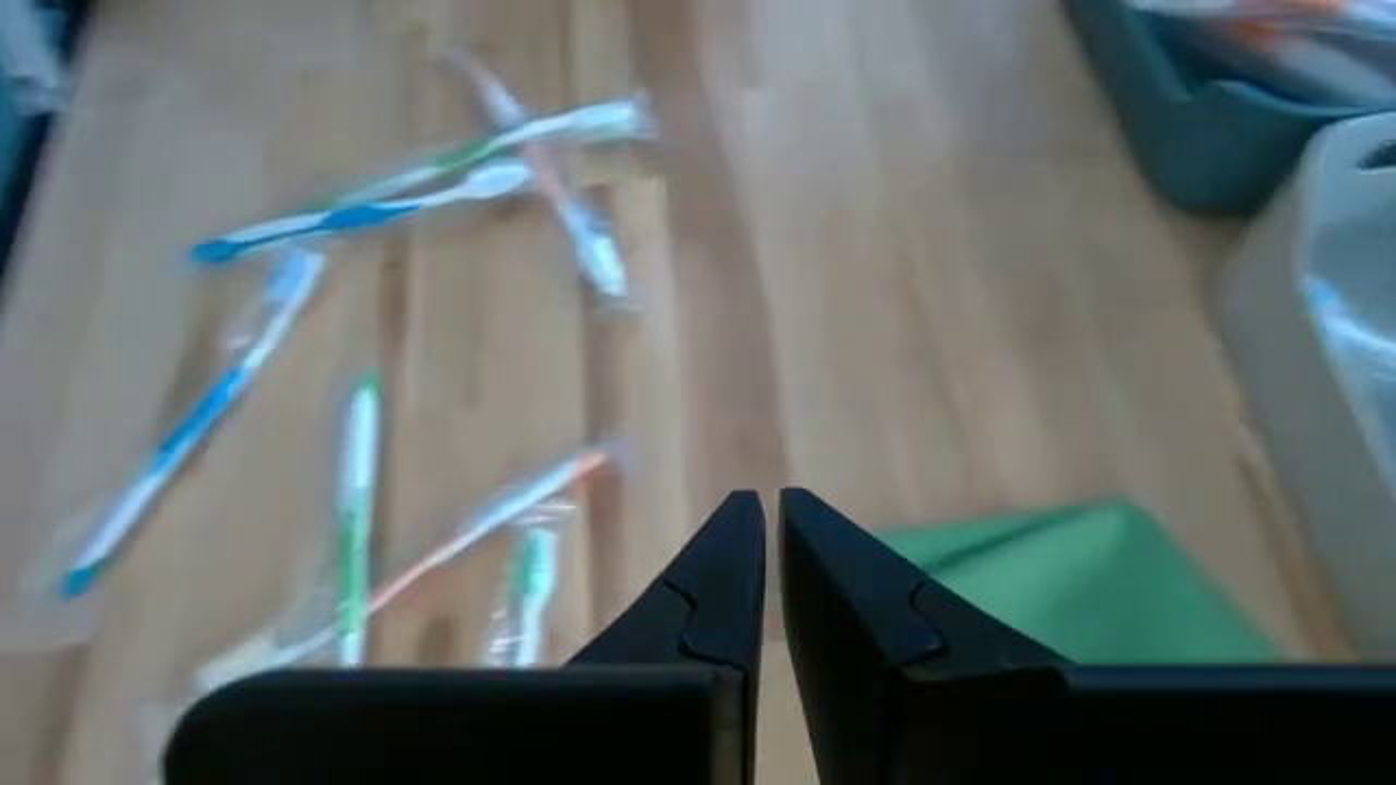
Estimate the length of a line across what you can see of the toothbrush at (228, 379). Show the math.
Physical size ≈ 18.5 cm
Opposite edges: (75, 599), (316, 254)
Apparent size = √((316 − 75)² + (599 − 254)²) = 421 px
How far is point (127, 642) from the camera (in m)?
0.29
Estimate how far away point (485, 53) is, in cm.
40.3
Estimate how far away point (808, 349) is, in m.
0.32
